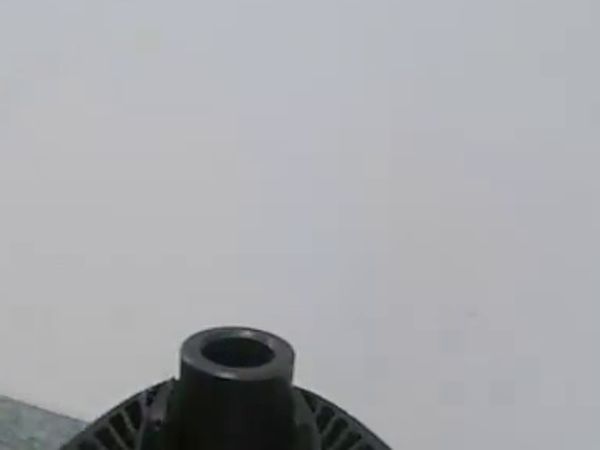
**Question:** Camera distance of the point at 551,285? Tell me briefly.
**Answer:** Approximately 18.5 in.

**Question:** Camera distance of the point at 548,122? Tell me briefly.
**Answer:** Approximately 17.7 in.

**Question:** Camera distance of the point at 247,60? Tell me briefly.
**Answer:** Approximately 17.8 in.

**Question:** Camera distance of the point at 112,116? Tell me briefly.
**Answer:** Approximately 18.1 in.

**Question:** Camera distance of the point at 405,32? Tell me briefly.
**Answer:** Approximately 17.5 in.

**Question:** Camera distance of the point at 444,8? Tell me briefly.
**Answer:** Approximately 17.4 in.

